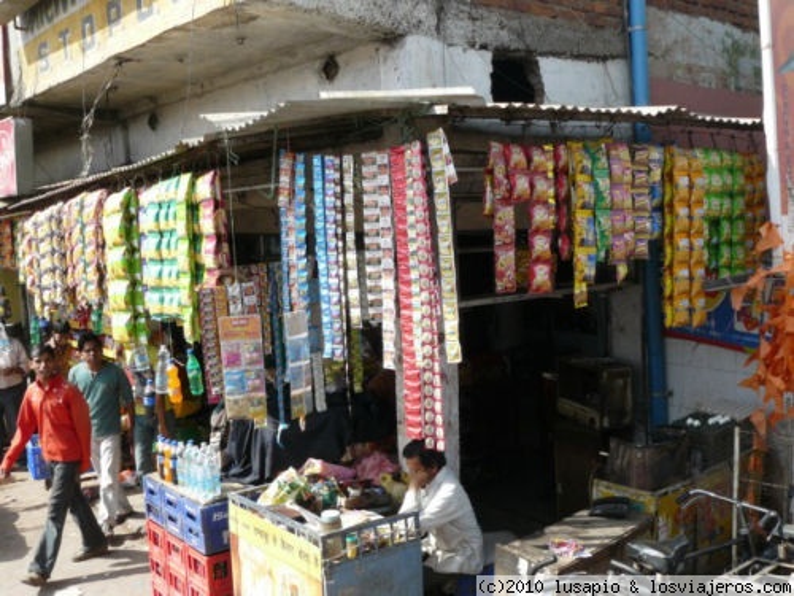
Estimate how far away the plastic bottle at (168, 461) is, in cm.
565.2
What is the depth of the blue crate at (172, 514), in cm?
542.2
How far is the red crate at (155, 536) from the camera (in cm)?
567.4
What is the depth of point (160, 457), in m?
5.723
